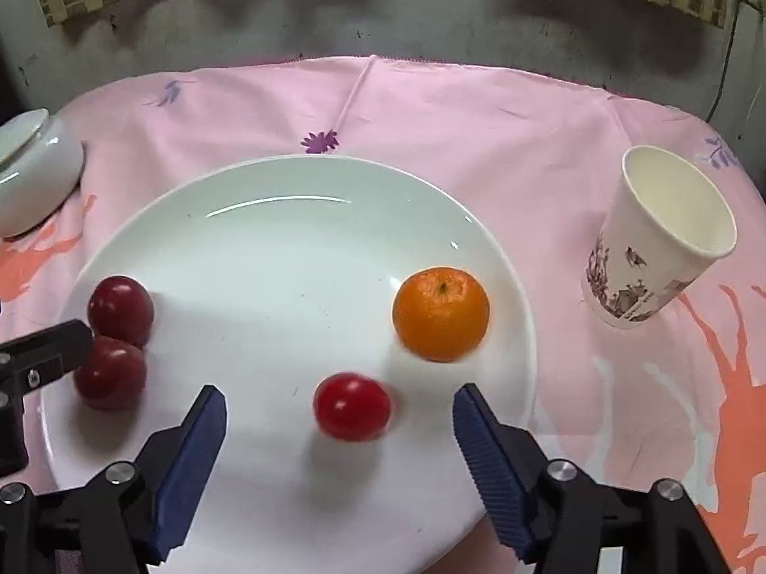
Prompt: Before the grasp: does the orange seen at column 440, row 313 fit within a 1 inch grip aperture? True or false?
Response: False

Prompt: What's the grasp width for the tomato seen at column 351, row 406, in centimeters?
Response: About 3.3 centimeters

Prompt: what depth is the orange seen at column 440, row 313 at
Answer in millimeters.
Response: About 171 millimeters

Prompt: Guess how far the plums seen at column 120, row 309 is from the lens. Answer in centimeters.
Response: About 19.1 centimeters

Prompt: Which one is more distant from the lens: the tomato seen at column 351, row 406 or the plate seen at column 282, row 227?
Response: The plate

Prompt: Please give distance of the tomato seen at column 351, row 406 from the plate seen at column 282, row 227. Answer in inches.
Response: About 5.2 inches

